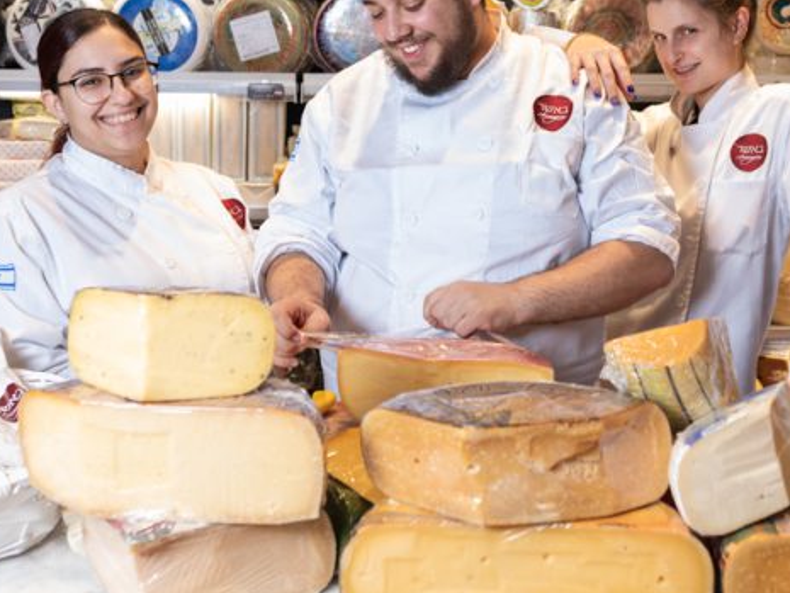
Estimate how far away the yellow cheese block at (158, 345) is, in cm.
117.0
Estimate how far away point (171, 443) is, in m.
1.118
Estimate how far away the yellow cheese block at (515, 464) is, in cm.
109.3
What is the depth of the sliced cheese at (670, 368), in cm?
121.0
